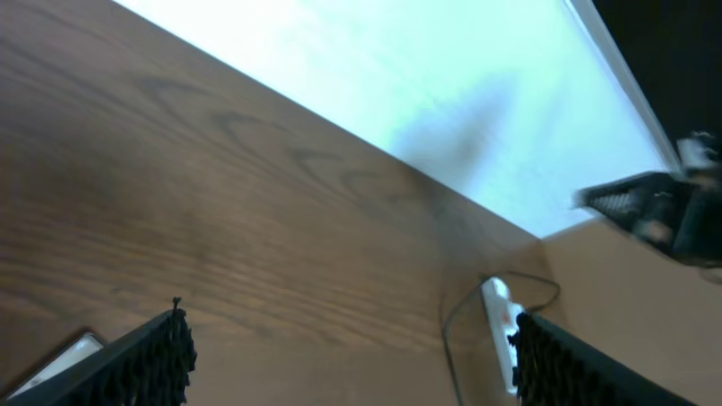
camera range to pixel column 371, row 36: 19 inches
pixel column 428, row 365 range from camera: 21 inches
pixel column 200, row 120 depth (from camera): 17 inches
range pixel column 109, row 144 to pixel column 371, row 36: 13 inches
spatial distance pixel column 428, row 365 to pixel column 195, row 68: 20 inches
